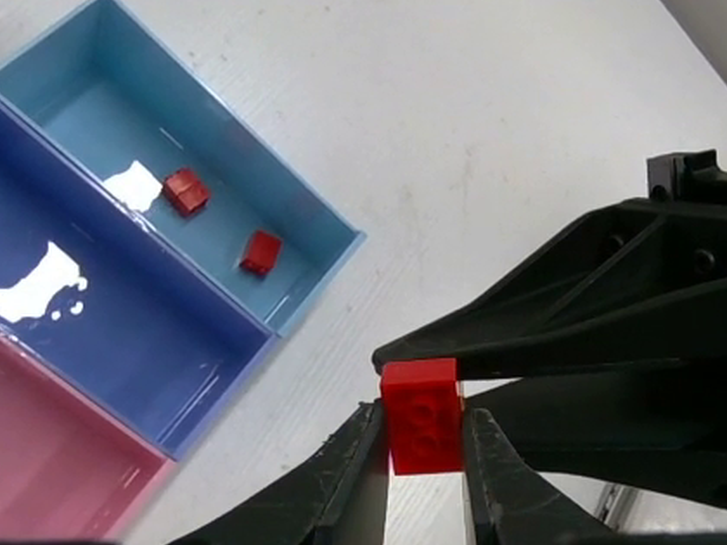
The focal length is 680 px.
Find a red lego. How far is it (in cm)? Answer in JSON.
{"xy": [421, 398], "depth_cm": 14.1}
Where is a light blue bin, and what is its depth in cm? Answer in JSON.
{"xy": [99, 85], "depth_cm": 36.5}
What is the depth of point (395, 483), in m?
0.430
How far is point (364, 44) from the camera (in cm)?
45.9
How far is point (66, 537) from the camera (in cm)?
33.2
